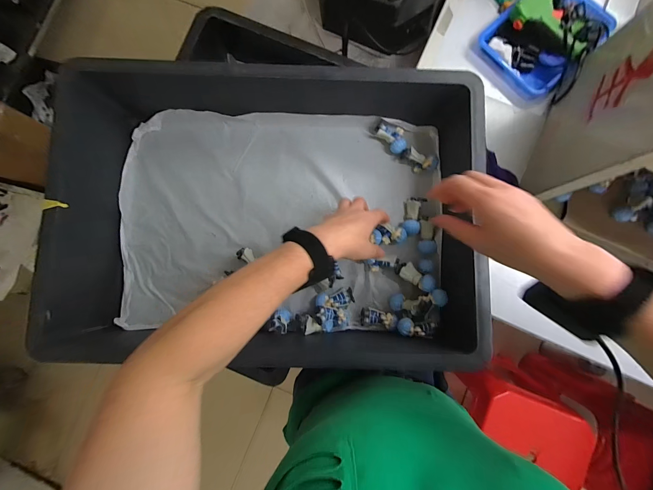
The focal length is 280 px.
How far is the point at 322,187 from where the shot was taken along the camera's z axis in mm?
475

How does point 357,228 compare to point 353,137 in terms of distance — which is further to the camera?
point 353,137

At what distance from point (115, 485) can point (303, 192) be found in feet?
1.29

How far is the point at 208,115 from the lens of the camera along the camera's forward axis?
0.47 meters

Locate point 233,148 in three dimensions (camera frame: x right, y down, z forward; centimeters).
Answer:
(-16.0, -16.8, 48.0)

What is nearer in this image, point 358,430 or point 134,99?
point 358,430

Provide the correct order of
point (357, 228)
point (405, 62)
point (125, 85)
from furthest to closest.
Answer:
point (405, 62) → point (125, 85) → point (357, 228)

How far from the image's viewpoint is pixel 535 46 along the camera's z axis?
1.783ft

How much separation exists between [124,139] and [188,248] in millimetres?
209

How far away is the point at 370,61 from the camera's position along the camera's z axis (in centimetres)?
71.2

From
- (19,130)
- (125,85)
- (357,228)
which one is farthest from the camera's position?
(19,130)

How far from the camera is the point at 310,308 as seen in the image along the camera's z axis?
459mm

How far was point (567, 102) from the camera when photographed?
499mm

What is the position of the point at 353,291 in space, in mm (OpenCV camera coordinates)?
(45, 79, 467)

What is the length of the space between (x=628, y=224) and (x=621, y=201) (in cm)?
4.4

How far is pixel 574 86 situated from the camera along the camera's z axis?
49.7 cm

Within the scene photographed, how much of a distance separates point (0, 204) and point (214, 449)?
4.064 ft

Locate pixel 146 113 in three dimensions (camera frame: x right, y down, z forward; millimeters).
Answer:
(-301, -221, 465)

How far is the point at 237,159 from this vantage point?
47.8 cm

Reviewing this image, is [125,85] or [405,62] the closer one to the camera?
[125,85]

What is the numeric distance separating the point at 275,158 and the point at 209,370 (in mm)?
350

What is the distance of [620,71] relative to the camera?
1.324ft
